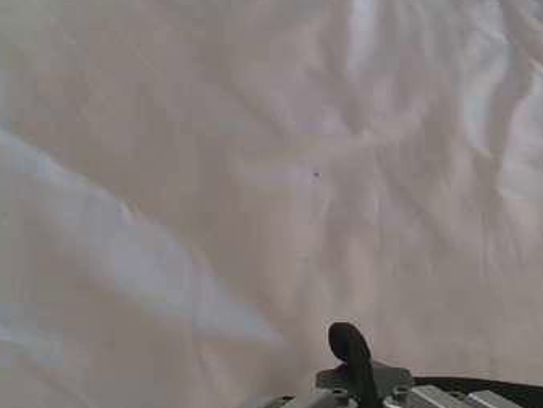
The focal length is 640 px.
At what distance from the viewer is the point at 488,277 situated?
12.36 inches

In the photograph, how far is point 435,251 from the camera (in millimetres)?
314

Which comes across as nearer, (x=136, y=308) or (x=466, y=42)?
(x=136, y=308)

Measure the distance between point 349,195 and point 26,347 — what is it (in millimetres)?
190

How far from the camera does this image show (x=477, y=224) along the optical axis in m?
0.355

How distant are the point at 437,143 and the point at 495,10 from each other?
45.0 cm

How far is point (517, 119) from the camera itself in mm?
518

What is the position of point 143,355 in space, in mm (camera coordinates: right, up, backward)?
(-36, -42, -181)

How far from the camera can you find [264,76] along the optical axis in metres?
0.383

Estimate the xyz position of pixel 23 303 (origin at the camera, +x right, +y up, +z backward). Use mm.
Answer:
(-65, -26, -172)

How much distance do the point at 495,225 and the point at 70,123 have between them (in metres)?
0.240

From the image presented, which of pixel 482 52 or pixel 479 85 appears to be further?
pixel 482 52

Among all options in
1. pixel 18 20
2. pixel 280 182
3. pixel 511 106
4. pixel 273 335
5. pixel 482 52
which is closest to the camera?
pixel 273 335

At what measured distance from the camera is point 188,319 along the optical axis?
200mm

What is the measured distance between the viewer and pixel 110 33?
0.304m

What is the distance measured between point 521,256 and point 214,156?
179 mm

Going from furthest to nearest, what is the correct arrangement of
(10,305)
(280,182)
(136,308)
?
(280,182) > (136,308) > (10,305)

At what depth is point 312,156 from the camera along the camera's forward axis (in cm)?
33.4

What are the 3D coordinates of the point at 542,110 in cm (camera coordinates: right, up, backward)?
(23.8, 8.2, -54.6)

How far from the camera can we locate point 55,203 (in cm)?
20.4

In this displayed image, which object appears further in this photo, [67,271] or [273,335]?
[273,335]

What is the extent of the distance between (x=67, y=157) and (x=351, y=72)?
28.8 cm

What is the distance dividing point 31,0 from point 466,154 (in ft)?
0.924
